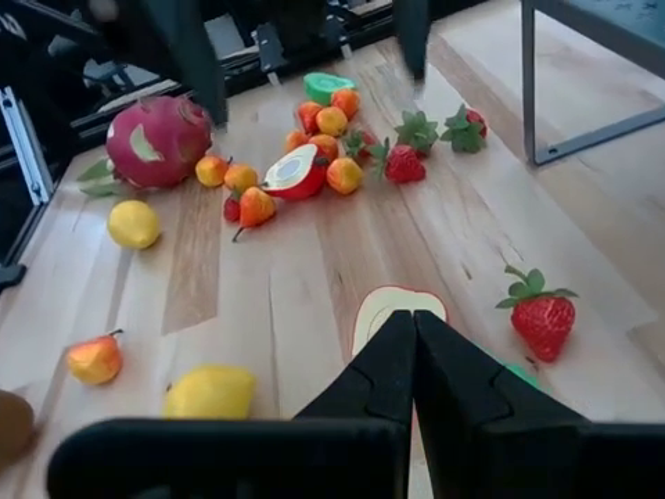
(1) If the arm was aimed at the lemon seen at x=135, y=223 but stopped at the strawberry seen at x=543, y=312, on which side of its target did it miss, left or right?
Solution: Right
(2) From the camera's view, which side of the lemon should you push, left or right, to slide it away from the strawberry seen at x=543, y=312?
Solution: Right
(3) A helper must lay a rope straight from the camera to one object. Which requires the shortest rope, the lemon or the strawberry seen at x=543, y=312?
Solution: The strawberry
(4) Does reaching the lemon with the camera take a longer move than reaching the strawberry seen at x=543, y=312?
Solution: Yes
